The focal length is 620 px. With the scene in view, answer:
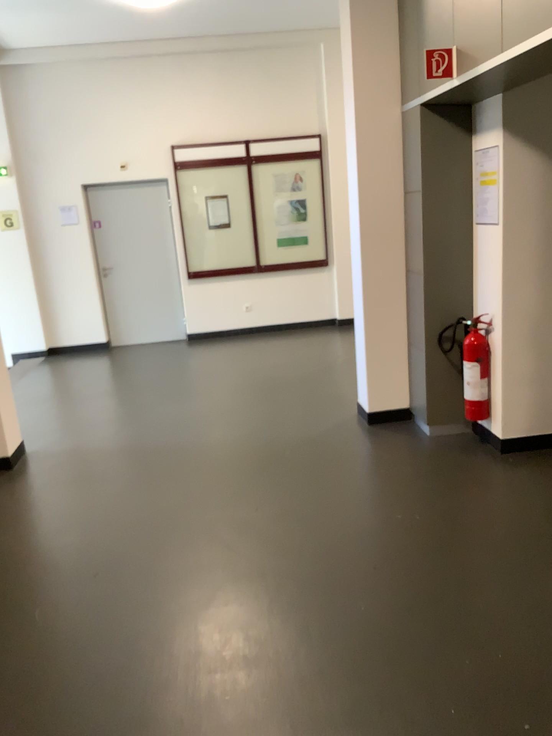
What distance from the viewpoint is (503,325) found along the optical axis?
3578 millimetres

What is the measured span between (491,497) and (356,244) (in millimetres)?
1864

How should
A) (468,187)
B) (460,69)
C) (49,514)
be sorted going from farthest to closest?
(468,187), (49,514), (460,69)

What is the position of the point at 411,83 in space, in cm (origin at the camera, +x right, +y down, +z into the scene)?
(81, -163, 365)

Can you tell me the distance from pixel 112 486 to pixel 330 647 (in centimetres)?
194

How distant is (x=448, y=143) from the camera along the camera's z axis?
371cm

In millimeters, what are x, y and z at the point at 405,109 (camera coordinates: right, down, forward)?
(775, -1486, 3662)

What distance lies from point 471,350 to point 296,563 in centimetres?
188

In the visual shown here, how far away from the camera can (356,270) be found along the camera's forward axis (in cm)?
422

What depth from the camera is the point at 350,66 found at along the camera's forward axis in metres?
3.91

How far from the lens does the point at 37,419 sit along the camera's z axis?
16.3 ft

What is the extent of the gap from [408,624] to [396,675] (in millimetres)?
263

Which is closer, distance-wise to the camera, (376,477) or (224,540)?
(224,540)

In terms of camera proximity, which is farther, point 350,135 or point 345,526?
point 350,135

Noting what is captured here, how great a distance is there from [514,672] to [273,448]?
228 cm

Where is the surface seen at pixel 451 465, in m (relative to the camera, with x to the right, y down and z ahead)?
(1.05, 0.63, 3.66)

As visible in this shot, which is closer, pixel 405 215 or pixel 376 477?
pixel 376 477

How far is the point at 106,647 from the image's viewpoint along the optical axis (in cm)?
234

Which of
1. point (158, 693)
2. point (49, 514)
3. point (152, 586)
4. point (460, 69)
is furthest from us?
point (49, 514)

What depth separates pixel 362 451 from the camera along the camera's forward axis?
399 centimetres

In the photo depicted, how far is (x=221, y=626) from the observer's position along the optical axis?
7.87ft

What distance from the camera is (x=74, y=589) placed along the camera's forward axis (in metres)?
2.72

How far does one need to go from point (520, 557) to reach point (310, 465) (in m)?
1.43
